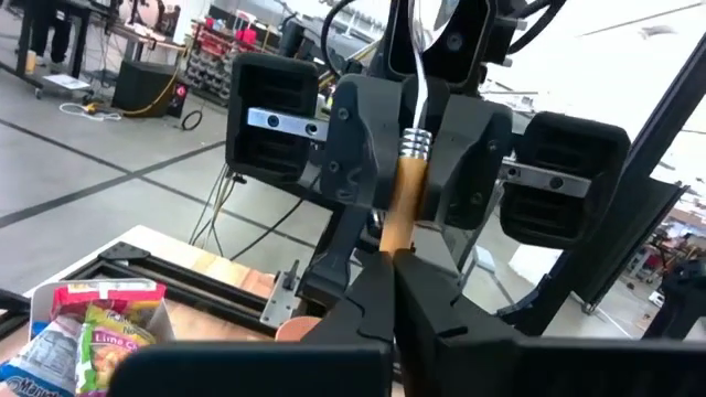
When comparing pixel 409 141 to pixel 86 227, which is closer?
pixel 409 141

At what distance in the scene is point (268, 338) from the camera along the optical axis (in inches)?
24.71

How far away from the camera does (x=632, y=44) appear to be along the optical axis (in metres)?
3.622

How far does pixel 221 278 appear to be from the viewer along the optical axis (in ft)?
2.321

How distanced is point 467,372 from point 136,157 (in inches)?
147.58

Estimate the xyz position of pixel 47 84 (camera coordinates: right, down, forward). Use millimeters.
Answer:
(-3176, -1210, 3642)

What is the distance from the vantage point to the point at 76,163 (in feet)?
8.734

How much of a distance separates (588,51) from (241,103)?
493.7 cm

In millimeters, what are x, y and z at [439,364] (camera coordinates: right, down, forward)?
(14, 27, 60)

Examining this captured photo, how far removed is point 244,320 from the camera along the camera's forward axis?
0.627 meters

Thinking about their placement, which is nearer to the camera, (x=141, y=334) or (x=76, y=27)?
(x=141, y=334)

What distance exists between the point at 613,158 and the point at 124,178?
3237mm

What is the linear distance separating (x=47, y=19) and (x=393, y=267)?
5.183 m

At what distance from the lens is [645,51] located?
3.520 meters

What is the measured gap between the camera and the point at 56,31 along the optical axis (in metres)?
3.775

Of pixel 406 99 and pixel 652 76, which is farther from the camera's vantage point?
pixel 652 76

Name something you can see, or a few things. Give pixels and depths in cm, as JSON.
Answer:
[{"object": "held spoon", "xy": [399, 182], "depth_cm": 11.1}]

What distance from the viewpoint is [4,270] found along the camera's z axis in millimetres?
1588
